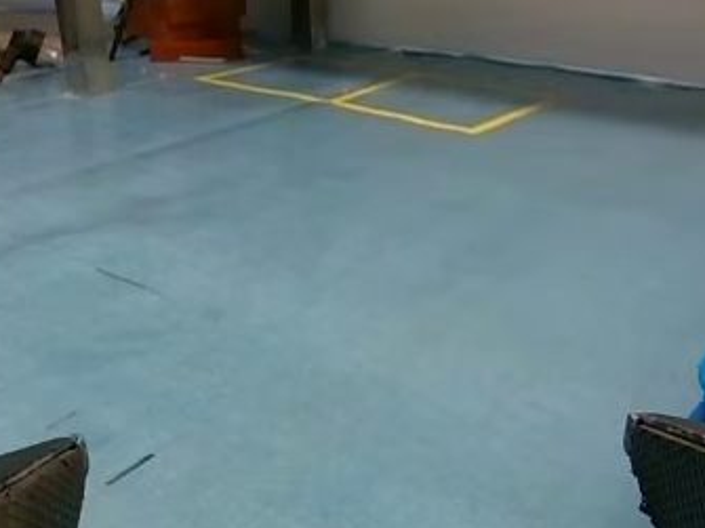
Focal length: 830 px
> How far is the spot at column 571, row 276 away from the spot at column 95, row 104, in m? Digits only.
0.462
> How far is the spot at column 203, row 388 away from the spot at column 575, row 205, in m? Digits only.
0.274
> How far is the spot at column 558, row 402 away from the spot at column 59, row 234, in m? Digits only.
0.278
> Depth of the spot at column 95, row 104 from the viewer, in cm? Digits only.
70.4
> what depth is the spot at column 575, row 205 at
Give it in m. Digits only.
0.493
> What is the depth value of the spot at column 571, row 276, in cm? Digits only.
40.4
